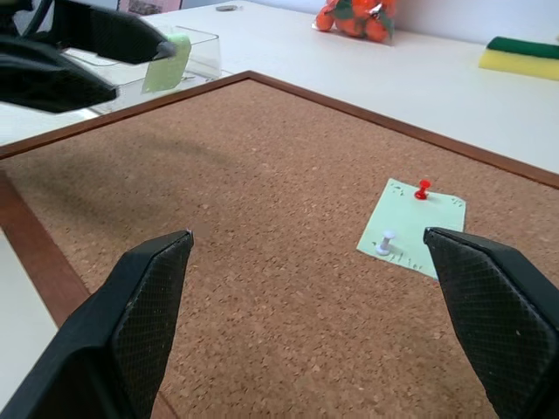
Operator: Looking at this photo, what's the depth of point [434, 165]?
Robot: Approximately 252 mm.
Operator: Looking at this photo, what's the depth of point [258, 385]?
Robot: Approximately 129 mm.
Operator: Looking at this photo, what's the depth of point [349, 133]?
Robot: Approximately 290 mm.
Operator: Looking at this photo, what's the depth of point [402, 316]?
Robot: Approximately 152 mm.
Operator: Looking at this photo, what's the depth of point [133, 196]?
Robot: Approximately 220 mm.
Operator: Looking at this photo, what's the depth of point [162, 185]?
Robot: Approximately 230 mm.
